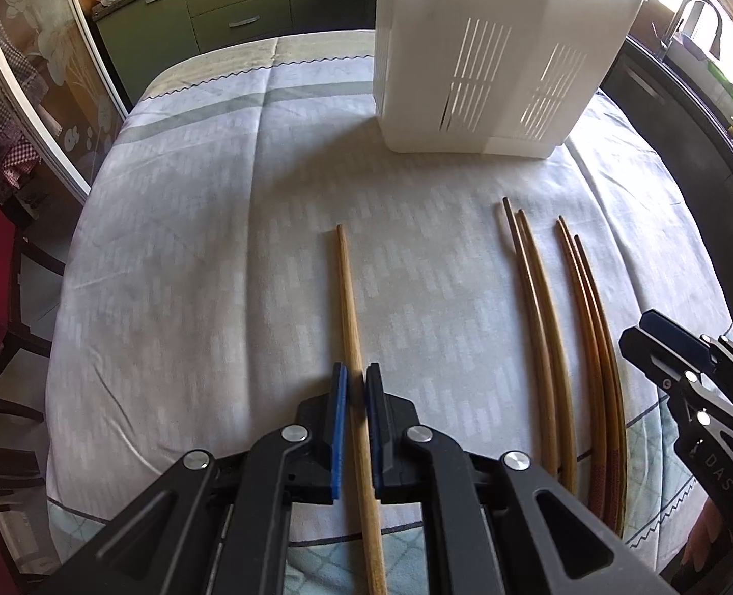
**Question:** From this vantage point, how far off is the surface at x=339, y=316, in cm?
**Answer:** 13.9 cm

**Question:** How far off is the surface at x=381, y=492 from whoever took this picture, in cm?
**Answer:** 6.6 cm

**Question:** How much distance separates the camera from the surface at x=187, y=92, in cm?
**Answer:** 21.0 cm

